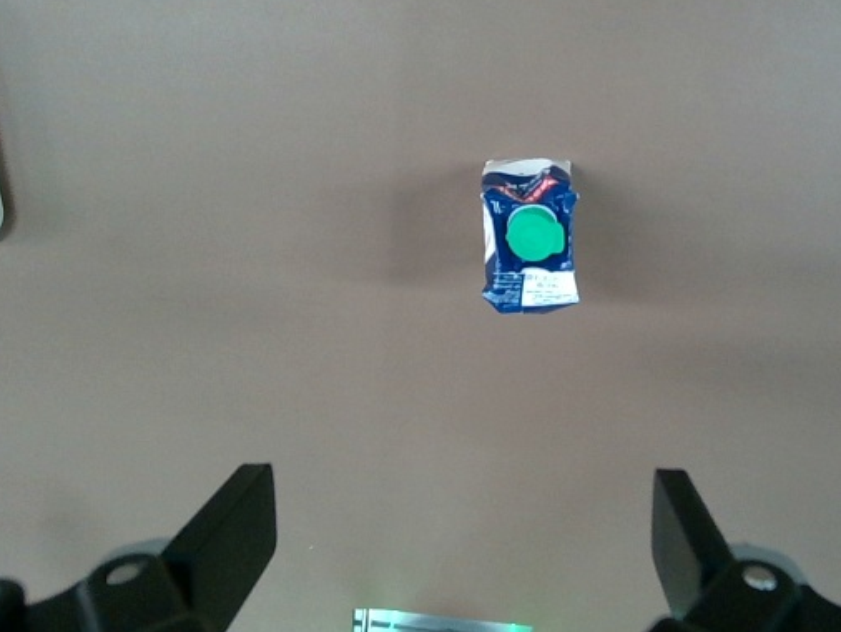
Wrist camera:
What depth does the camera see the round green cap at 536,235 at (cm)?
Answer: 38.8 centimetres
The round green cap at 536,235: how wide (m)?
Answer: 0.034 metres
